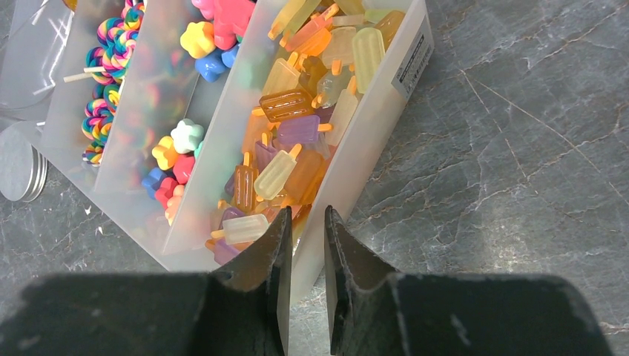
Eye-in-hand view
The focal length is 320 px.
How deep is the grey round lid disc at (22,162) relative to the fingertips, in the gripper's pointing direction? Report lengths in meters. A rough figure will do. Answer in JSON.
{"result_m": 0.14}
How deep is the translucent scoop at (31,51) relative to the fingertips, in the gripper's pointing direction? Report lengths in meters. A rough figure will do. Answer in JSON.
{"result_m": 0.16}
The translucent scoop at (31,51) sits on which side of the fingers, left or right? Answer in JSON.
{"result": "left"}
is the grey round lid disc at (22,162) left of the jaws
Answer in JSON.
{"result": true}
